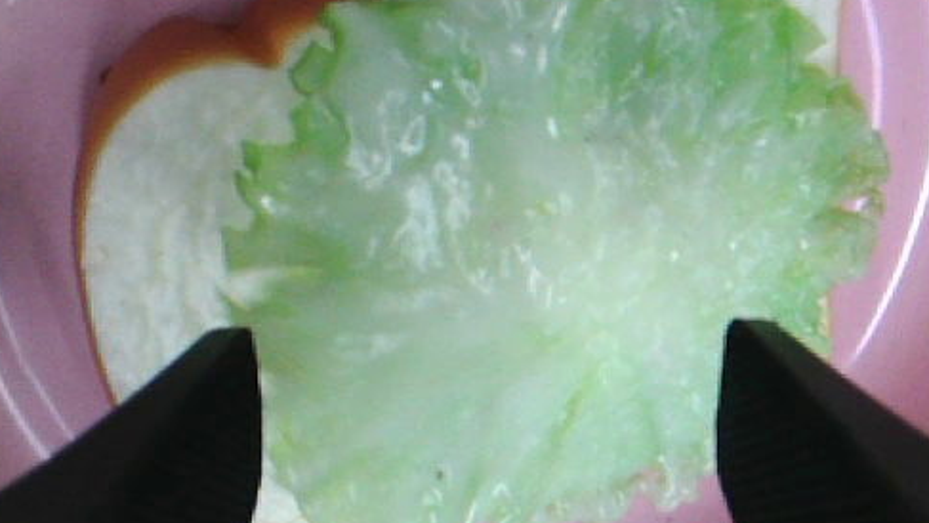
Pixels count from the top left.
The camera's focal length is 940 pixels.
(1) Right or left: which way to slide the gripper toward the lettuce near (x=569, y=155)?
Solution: Right, that's it.
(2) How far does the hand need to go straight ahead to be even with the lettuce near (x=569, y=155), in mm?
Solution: 38 mm forward.
